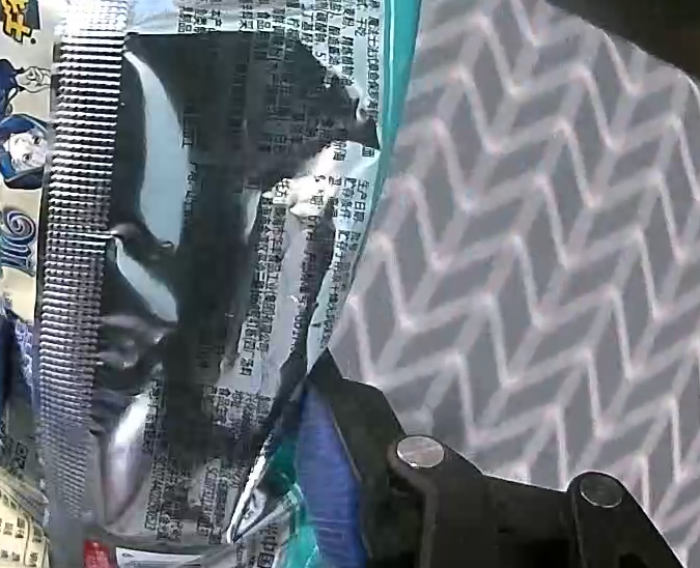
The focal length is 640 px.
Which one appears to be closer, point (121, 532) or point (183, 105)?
point (183, 105)

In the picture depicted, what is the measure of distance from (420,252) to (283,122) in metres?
0.187

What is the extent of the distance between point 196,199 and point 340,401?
38mm

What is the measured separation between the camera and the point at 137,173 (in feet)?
0.284

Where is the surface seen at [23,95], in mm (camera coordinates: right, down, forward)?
(-48, -28, 83)

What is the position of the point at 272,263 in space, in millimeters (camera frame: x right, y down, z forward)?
(-12, -3, 96)

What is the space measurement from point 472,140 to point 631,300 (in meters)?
0.101

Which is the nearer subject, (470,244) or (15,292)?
(15,292)

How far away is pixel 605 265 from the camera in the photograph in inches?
10.54

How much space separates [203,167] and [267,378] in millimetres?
36

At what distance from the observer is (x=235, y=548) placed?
0.122 m

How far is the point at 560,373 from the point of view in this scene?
0.267 m

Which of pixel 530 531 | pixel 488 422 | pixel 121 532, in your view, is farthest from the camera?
pixel 488 422

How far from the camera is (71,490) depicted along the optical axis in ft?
0.347

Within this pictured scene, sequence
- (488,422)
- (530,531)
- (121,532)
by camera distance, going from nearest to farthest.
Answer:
(530,531) < (121,532) < (488,422)

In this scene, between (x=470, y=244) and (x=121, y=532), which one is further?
(x=470, y=244)

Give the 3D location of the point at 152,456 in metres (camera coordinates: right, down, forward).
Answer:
(-0.032, 0.031, 0.104)

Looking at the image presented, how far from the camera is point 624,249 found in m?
0.268

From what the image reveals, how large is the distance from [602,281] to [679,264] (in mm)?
41

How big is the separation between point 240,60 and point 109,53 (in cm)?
1.9

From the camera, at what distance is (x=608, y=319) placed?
26.7cm

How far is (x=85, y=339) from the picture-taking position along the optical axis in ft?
0.308

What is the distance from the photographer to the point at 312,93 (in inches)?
3.51
